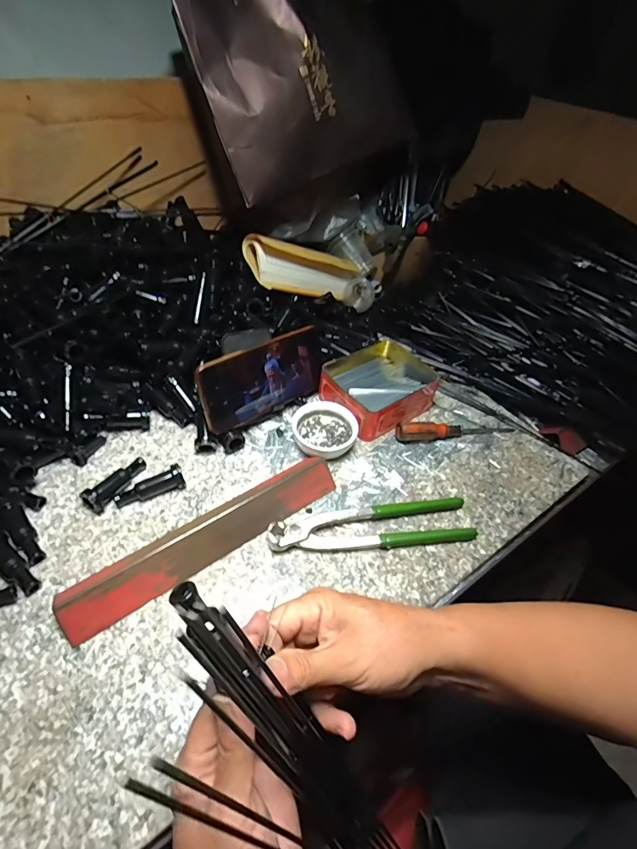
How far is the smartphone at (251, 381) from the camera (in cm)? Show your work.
Opposite edges: (200, 403), (323, 360)
Real size across the view ≈ 14.8 cm
Size in pixels = sqrt((323 - 200)^2 + (403 - 360)^2) = 130 px
Focal length ≈ 420 px
Distance from the camera = focal length * real size / size in pixels = 420 * 14.8 / 130 = 47.8 cm
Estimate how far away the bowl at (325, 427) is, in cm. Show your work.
Opposite edges: (291, 429), (359, 429)
Real size across the view ≈ 7.7 cm
Size in pixels = 359 - 291 = 68 px
Distance from the camera = focal length * real size / size in pixels = 420 * 7.7 / 68 = 47.6 cm
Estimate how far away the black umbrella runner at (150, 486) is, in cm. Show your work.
Opposite edges: (114, 500), (183, 475)
Real size across the view ≈ 7.2 cm
Size in pixels = sqrt((183 - 114)^2 + (500 - 475)^2) = 73 px
Distance from the camera = focal length * real size / size in pixels = 420 * 7.2 / 73 = 41.4 cm
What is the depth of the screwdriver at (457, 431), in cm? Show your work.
Opposite edges: (395, 433), (514, 428)
Real size across the view ≈ 14.2 cm
Size in pixels = sqrt((514 - 395)^2 + (433 - 428)^2) = 119 px
Distance from the camera = focal length * real size / size in pixels = 420 * 14.2 / 119 = 50.1 cm
